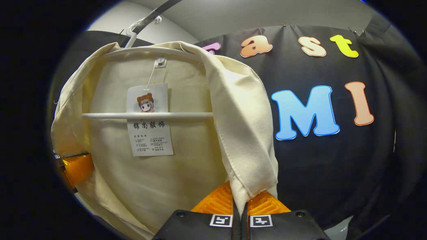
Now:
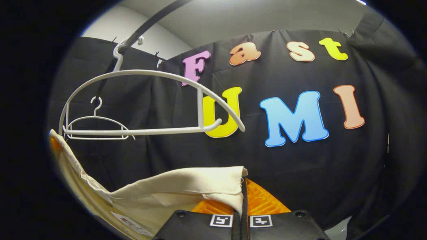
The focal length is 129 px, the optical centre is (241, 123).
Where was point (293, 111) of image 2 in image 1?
[305, 105]
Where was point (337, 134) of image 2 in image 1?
[348, 130]
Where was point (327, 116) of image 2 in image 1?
[338, 111]
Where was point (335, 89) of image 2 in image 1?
[346, 85]
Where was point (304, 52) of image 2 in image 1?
[316, 48]
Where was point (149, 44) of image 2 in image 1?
[156, 36]
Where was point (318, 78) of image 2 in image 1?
[329, 73]
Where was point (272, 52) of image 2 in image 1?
[284, 46]
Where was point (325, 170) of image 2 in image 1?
[334, 166]
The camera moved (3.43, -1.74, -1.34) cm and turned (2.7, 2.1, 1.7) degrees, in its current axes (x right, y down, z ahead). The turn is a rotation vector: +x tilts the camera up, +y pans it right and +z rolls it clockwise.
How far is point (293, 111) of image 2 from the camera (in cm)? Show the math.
In image 1: (305, 105)
Lens distortion: too large to triangulate
Estimated depth ≈ 62.4 cm
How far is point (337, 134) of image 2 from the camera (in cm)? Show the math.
In image 1: (348, 130)
Lens distortion: too large to triangulate
Estimated depth ≈ 53.7 cm
